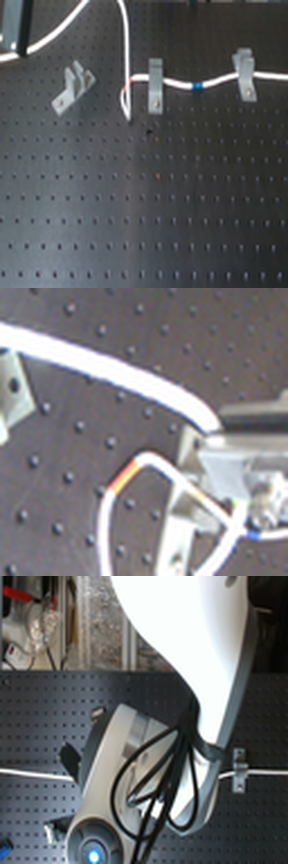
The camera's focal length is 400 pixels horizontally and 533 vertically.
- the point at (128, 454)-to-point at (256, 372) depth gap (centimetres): 9.5
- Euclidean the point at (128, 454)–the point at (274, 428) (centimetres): 15.4
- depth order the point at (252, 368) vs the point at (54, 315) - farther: point at (252, 368)
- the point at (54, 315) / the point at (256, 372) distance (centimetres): 21.0
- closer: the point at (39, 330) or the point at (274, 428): point at (274, 428)
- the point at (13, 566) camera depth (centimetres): 22.4
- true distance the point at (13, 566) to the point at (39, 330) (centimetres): 10.8
